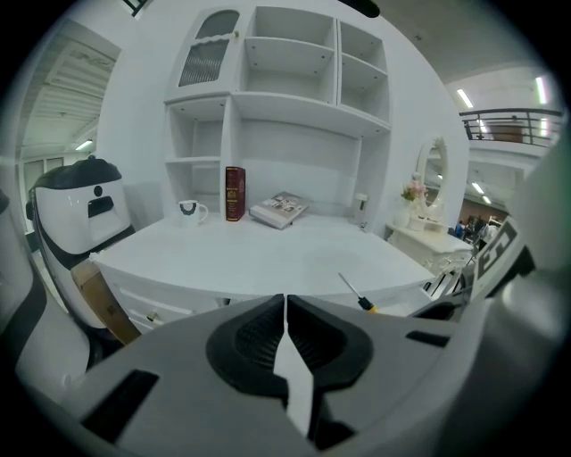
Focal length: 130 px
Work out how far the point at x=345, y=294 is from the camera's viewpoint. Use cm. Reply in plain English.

That's 23.6 cm.

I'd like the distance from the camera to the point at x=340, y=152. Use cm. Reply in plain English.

70.5 cm or so.

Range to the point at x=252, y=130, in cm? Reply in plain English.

Somewhere near 63.0 cm.

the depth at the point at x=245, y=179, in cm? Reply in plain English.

Around 72.4 cm.

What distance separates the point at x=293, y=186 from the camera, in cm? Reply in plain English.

Maybe 76.0 cm.

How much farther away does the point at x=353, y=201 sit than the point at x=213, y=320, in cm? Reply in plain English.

by 75.6 cm

